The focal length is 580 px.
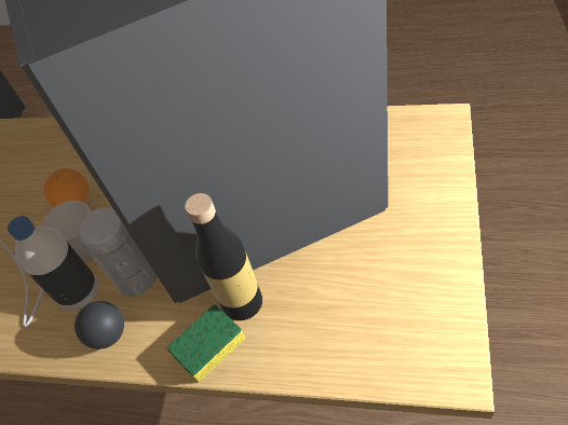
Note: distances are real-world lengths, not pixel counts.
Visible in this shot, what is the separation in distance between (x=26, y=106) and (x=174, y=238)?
1.939 meters

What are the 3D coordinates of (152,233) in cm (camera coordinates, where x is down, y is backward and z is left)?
(2.6, -70.4, 16.0)

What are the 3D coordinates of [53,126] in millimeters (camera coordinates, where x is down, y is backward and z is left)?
(-165, -1110, 443)

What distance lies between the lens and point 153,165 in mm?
627

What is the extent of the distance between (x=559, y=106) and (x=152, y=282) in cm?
159.9

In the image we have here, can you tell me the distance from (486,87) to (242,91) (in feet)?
5.363

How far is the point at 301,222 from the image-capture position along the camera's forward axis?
814 millimetres

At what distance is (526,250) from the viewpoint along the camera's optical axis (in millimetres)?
1641

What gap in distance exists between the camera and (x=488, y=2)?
229.8cm

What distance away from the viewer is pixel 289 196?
0.761 meters

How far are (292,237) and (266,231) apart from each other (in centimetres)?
5.2

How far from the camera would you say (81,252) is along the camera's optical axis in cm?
87.7

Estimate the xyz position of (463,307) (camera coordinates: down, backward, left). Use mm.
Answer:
(125, -768, -235)

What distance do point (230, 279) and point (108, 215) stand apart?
19.1 cm

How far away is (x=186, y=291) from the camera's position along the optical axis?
0.821 metres

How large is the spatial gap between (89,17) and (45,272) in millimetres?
388

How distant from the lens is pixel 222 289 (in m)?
0.733

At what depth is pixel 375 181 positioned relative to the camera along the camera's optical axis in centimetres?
81.4
